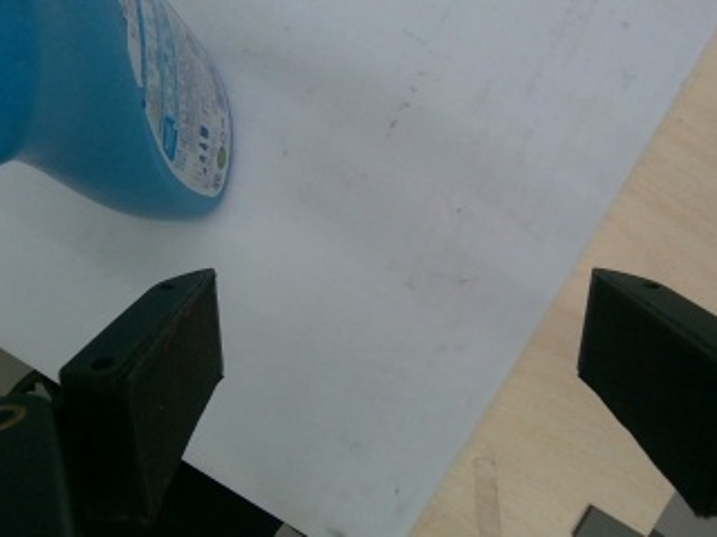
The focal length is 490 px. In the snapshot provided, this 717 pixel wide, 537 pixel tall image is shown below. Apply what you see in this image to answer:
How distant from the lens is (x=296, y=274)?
0.251 m

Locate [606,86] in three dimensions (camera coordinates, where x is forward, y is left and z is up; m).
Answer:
(0.247, -0.126, 0.093)

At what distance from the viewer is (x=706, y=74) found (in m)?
0.263

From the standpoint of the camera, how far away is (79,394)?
0.062m

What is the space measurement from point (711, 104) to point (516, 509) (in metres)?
0.246

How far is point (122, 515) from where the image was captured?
68 millimetres

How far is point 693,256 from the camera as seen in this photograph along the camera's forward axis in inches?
10.42

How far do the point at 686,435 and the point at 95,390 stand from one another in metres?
0.085

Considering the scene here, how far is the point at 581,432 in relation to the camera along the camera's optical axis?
0.266m

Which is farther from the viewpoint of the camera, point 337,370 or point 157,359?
point 337,370

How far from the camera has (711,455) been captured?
0.069 metres

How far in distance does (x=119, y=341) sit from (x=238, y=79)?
212 millimetres

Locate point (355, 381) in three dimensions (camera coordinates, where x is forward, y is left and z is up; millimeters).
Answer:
(250, 2, -58)

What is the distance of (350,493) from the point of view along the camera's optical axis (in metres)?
0.250

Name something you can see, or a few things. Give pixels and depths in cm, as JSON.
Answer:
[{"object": "bottle", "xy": [52, 101], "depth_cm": 11.4}]

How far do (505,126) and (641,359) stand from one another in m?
0.189

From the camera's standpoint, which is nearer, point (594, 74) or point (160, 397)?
point (160, 397)

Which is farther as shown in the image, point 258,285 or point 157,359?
point 258,285
